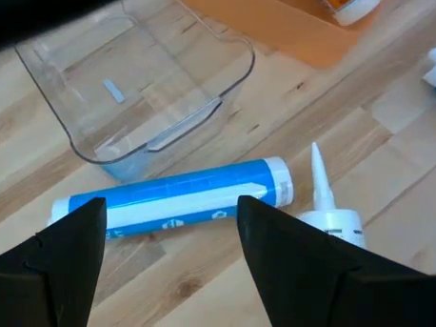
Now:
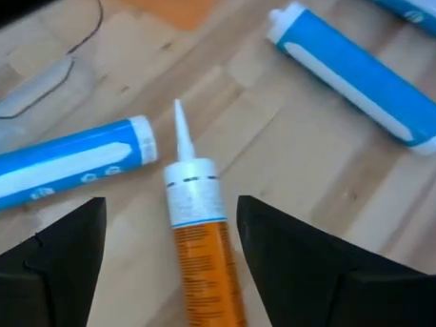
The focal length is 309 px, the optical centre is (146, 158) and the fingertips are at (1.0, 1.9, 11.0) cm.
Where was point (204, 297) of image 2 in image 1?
out of view
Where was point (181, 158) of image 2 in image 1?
[319, 206]
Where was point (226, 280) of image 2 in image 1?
out of view
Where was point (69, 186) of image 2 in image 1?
[197, 220]
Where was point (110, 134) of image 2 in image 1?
[246, 174]
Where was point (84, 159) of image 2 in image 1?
[218, 196]
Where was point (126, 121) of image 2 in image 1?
[261, 161]
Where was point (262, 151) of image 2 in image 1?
[416, 206]
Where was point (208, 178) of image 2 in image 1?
[352, 232]
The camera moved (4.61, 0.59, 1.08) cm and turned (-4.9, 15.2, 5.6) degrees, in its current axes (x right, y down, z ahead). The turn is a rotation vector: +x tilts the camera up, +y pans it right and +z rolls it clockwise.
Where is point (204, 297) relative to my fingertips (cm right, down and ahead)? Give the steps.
Same point in image 1: out of view, so can't triangulate
Depth ~ 24.9 cm
Right of the camera = (x - centre x) * depth / focal length = (204 - 146) * 24.9 / 309 = 4.7 cm
Down from the camera = (y - centre y) * depth / focal length = (297 - 158) * 24.9 / 309 = 11.2 cm
From the fingertips = (right, down, depth) - fingertips = (4.7, 11.2, 24.9) - (1.0, 1.9, 11.0) = (3.7, 9.3, 13.9) cm
Between the fingers? no
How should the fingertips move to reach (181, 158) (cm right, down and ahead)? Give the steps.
Same point in image 1: (319, 206)
Lens distortion: small
Corrected for the turn = (319, 206) rotated by (4.9, -15.2, -5.6) degrees = (225, 164)
Parallax in x = 225 - 181 = 44 px
Pixels from centre = 225 - 146 = 79 px
Depth = (focal length * move right - pixels from centre * move ahead) / parallax = (309 * 4.61 - 79 * 1.08) / 44 = (1424.49 - 85.32) / 44 = 1339.17 / 44 = 30.4 cm
Right of the camera = (x - centre x) * depth / focal length = (181 - 146) * 30.4 / 309 = 3.4 cm
Down from the camera = (y - centre y) * depth / focal length = (158 - 158) * 30.4 / 309 = 0.0 cm
From the fingertips = (right, down, depth) - fingertips = (3.4, 0.0, 30.4) - (1.0, 1.9, 11.0) = (2.4, -1.9, 19.4) cm
Between the fingers? no
